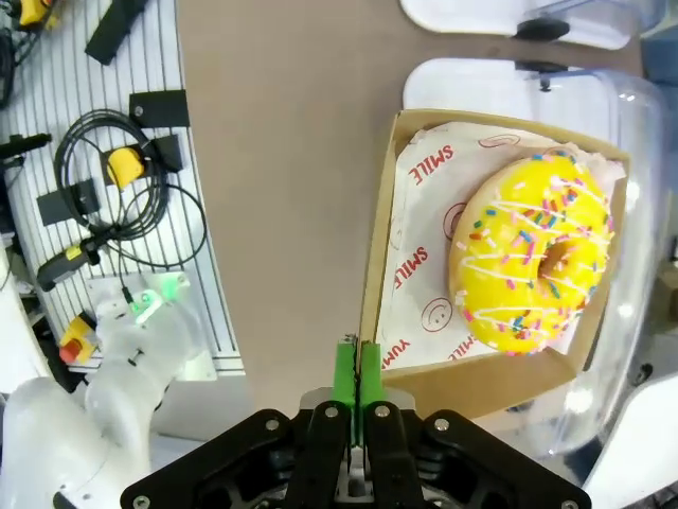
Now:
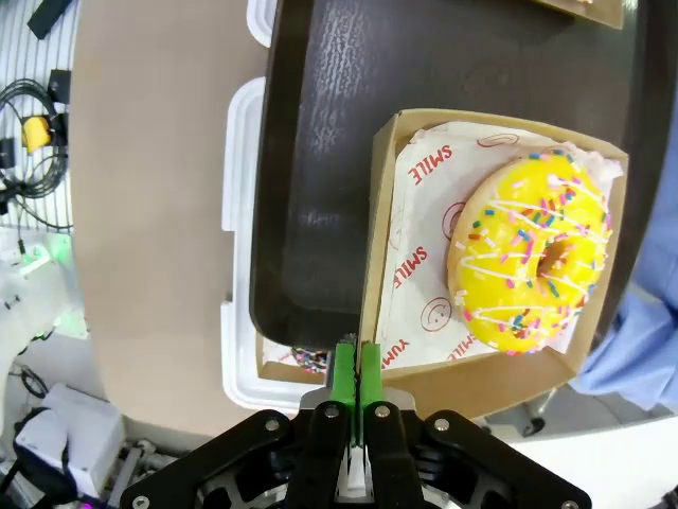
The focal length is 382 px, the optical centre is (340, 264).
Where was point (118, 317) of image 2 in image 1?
[280, 345]
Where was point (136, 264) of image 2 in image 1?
[301, 281]
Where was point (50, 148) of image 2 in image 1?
[145, 180]
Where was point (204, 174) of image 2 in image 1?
[376, 168]
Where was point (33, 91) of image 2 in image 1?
[113, 121]
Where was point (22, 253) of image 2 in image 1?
[129, 302]
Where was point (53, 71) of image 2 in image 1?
[132, 96]
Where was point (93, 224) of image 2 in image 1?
[242, 247]
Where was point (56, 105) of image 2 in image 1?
[146, 131]
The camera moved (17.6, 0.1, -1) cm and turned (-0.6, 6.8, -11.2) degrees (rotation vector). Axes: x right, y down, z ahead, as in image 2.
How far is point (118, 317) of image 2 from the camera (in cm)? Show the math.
Match in image 1: (280, 345)
Lens distortion: too large to triangulate
Depth by eye ≈ 51.1 cm
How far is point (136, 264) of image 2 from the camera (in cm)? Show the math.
Match in image 1: (301, 281)
Lens distortion: too large to triangulate
Depth by eye ≈ 47.8 cm
